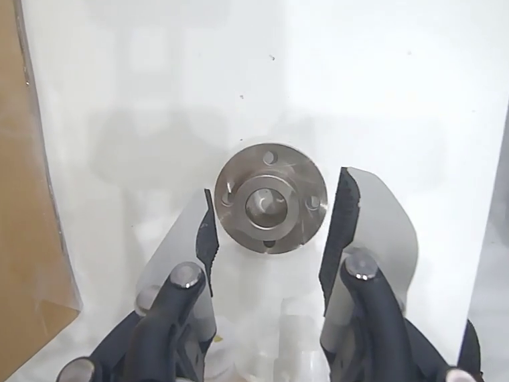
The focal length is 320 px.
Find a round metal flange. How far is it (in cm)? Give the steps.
Pixel: (269, 190)
Opposite edges: (270, 143), (270, 252)
Span in pixels = 252 - 143 = 109 px
Physical span ~ 5.3 cm
Distance from the camera = focal length * physical span / span in pixels = 320 * 5.3 / 109 = 15.6 cm
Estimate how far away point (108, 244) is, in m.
0.178
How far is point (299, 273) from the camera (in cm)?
16.9
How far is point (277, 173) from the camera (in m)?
0.142
